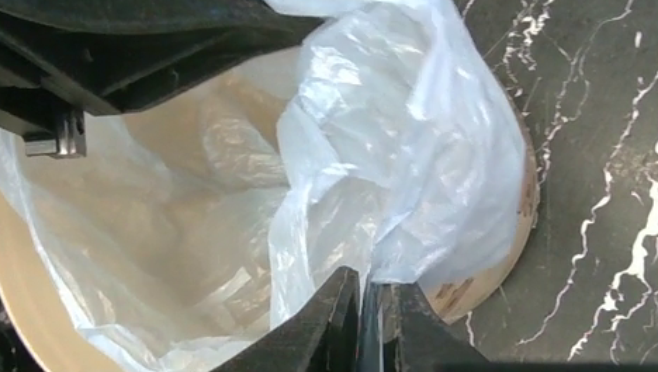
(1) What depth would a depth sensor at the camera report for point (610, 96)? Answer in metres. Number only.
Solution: 0.393
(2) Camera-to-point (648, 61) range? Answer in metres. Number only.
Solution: 0.383
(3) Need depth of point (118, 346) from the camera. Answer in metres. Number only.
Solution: 0.254
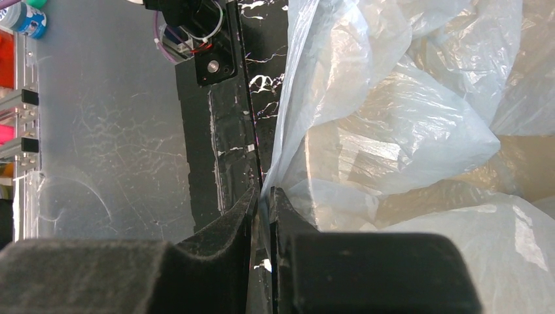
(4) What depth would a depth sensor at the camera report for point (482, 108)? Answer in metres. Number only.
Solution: 0.189
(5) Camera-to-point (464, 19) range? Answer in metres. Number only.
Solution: 0.191
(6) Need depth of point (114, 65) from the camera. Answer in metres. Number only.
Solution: 0.538
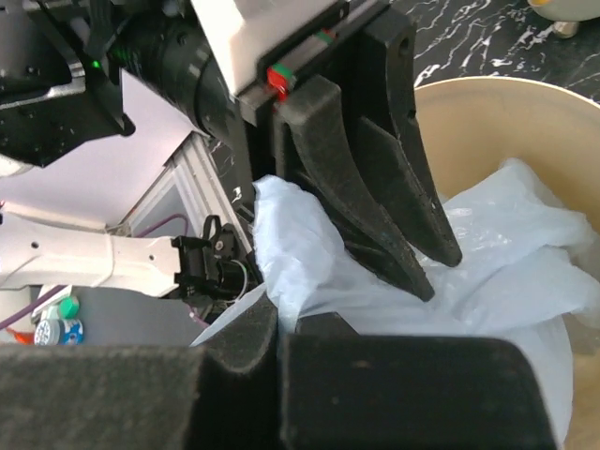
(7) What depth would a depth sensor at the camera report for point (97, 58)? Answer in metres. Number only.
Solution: 0.191
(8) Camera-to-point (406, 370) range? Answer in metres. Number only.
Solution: 0.031
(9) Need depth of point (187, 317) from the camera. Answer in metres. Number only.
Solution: 0.694
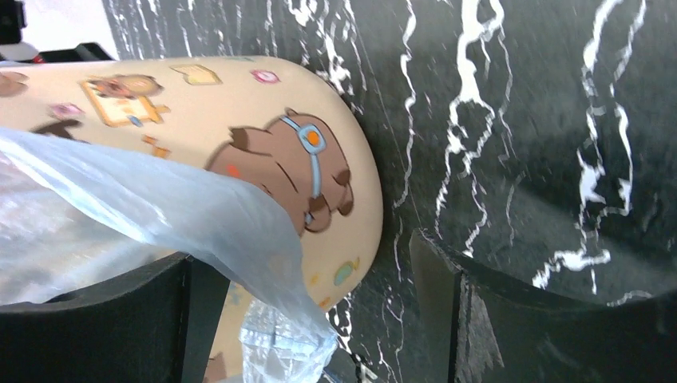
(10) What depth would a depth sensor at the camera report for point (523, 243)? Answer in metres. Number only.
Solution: 0.180
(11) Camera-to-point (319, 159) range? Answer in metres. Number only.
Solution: 0.193
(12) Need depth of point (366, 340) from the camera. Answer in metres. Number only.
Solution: 0.326
